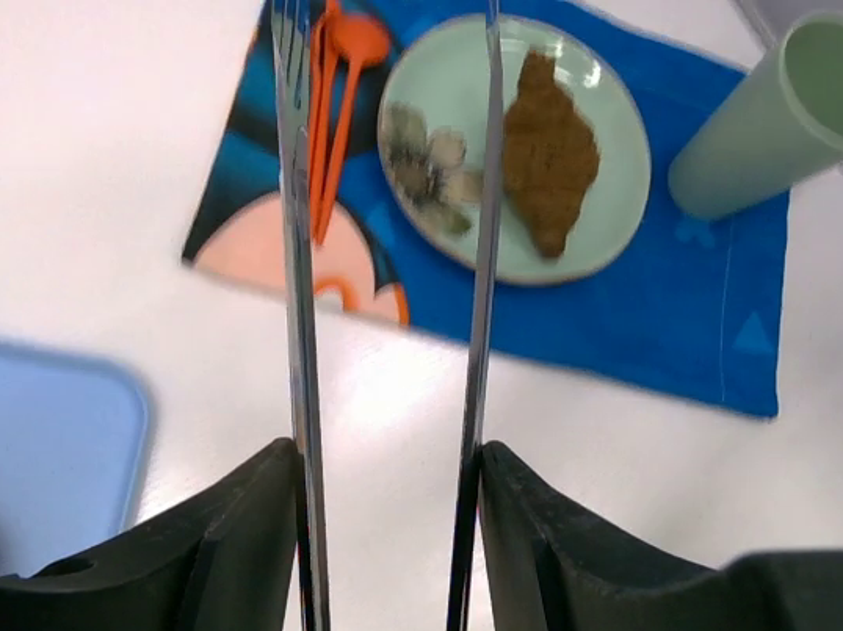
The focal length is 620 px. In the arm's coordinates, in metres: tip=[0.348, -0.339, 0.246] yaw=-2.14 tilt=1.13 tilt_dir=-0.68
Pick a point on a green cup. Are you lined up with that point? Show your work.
Green cup: at (823, 100)
Spot straight below the gripper: (319, 497)
Error right in the image ≈ 0.312 m
Error up in the image ≈ 0.252 m
Image right, in the arm's axes = (cos(yaw), sin(yaw)) = (cos(-2.14), sin(-2.14)) = (-0.539, -0.842)
Image up, in the arm's axes = (-sin(yaw), cos(yaw)) = (0.842, -0.539)
Move = error right × image right + error up × image up = 0.312 × (-0.539, -0.842) + 0.252 × (0.842, -0.539) = (0.044, -0.399) m
Target = tip + move = (0.348, -0.339) + (0.044, -0.399) = (0.392, -0.738) m
Distance to move = √(0.044² + (-0.399)²) = 0.401 m
Lined up (within 0.02 m)? 0.401 ≥ 0.02, so no
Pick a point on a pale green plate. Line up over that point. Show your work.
Pale green plate: at (439, 77)
Spot straight below the gripper: (319, 497)
Error right in the image ≈ 0.071 m
Error up in the image ≈ 0.285 m
Image right, in the arm's axes = (cos(yaw), sin(yaw)) = (cos(-2.14), sin(-2.14)) = (-0.539, -0.842)
Image up, in the arm's axes = (-sin(yaw), cos(yaw)) = (0.842, -0.539)
Move = error right × image right + error up × image up = 0.071 × (-0.539, -0.842) + 0.285 × (0.842, -0.539) = (0.202, -0.213) m
Target = tip + move = (0.348, -0.339) + (0.202, -0.213) = (0.550, -0.552) m
Distance to move = √(0.202² + (-0.213)²) = 0.294 m
Lined up already (within 0.02 m)? 0.294 ≥ 0.02, so no
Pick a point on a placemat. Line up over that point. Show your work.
Placemat: at (680, 320)
Spot straight below the gripper: (319, 497)
Error right in the image ≈ 0.254 m
Error up in the image ≈ 0.127 m
Image right, in the arm's axes = (cos(yaw), sin(yaw)) = (cos(-2.14), sin(-2.14)) = (-0.539, -0.842)
Image up, in the arm's axes = (-sin(yaw), cos(yaw)) = (0.842, -0.539)
Move = error right × image right + error up × image up = 0.254 × (-0.539, -0.842) + 0.127 × (0.842, -0.539) = (-0.030, -0.282) m
Target = tip + move = (0.348, -0.339) + (-0.030, -0.282) = (0.318, -0.621) m
Distance to move = √((-0.030)² + (-0.282)²) = 0.284 m
Lined up already (within 0.02 m)? 0.284 ≥ 0.02, so no
